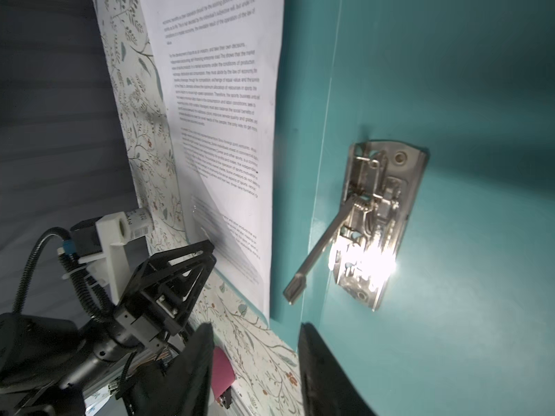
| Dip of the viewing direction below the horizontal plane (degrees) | 41 |
